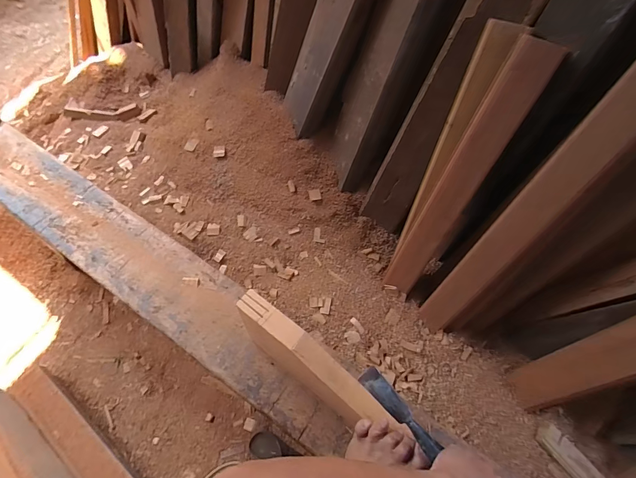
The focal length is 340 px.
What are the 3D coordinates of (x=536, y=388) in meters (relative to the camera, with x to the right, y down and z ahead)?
(0.599, 0.410, 0.923)

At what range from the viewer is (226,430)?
119.0 centimetres

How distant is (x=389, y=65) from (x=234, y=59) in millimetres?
672

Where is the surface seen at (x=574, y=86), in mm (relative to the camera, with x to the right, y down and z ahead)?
(479, -284, 628)

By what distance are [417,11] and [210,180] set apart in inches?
29.33

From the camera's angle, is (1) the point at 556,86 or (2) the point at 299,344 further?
(1) the point at 556,86

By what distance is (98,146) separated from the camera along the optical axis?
3.978 ft

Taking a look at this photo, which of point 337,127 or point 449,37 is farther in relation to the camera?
point 337,127

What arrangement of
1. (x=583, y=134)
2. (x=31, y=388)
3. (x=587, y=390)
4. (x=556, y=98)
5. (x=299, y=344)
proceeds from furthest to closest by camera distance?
(x=31, y=388), (x=587, y=390), (x=556, y=98), (x=583, y=134), (x=299, y=344)

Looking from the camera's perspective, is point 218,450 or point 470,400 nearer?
point 470,400

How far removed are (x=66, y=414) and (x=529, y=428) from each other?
1.40m

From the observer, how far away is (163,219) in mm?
1046

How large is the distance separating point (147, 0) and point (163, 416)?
1.51 metres

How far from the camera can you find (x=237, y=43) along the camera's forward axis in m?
1.21

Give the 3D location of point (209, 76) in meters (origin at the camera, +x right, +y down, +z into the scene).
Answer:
(-0.395, -0.588, 1.222)

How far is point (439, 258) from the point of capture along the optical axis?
3.465 ft

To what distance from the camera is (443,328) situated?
98.6 centimetres

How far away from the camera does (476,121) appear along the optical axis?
0.70 meters

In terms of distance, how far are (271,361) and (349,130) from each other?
2.134ft

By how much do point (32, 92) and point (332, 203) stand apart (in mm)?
1719

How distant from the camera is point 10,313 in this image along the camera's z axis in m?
1.39

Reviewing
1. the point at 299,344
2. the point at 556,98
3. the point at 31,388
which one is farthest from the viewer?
the point at 31,388

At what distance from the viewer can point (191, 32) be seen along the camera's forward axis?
1.22 m
